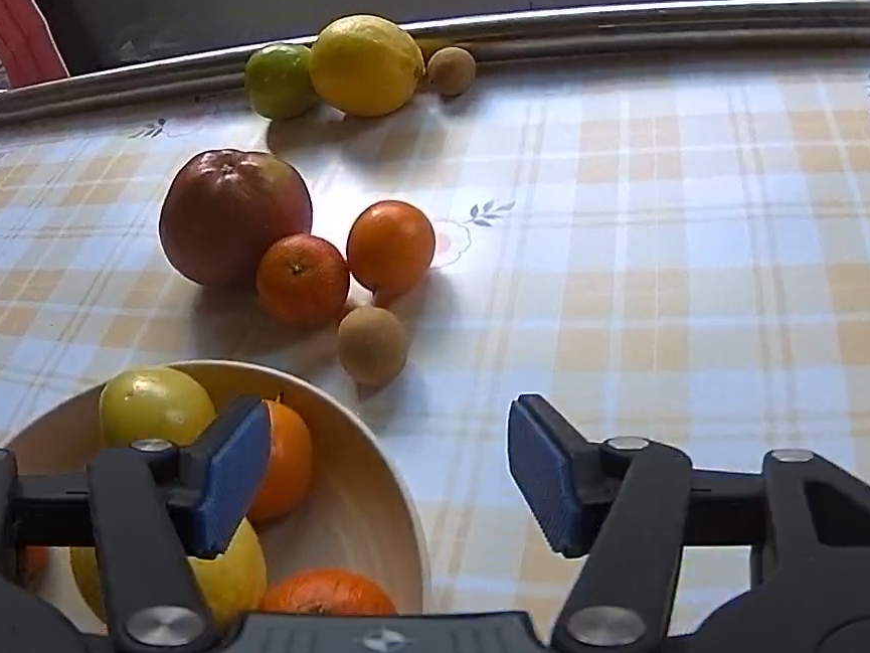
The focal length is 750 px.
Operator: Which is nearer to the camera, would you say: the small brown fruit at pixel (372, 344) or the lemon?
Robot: small brown fruit
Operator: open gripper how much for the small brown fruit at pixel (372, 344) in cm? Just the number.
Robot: 2.8
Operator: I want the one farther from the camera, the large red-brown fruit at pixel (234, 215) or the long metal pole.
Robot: long metal pole
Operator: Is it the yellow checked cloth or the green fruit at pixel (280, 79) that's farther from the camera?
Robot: green fruit
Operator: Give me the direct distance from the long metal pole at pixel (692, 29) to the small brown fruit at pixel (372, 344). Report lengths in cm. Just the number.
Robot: 25.4
